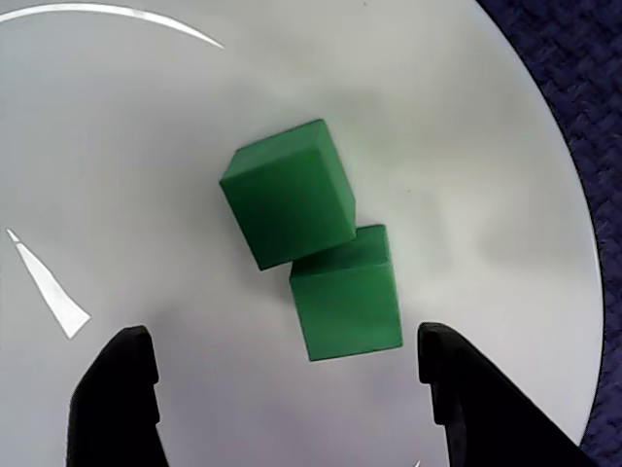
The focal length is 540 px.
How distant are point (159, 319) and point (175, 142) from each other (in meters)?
0.052

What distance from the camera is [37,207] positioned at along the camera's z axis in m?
0.124

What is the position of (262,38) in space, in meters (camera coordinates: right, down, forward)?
(-0.019, -0.041, 0.107)

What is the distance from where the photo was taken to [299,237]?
0.106 metres

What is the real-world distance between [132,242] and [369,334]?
0.066m

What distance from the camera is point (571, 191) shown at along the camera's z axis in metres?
0.118

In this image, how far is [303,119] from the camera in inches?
4.56

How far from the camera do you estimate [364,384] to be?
0.462 ft

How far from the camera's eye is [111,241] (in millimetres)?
130

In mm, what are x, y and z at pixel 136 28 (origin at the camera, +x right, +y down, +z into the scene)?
(-49, -46, 104)

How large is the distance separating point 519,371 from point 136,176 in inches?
4.45

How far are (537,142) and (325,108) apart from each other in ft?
0.161

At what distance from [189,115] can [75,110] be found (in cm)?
3.1

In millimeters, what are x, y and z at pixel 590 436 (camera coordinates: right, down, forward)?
(84, 72, 156)

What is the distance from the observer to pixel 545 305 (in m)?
0.128

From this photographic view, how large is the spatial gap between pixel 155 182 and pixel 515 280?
92 mm

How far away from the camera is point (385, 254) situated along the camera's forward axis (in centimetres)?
11.3

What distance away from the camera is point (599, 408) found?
15.0cm
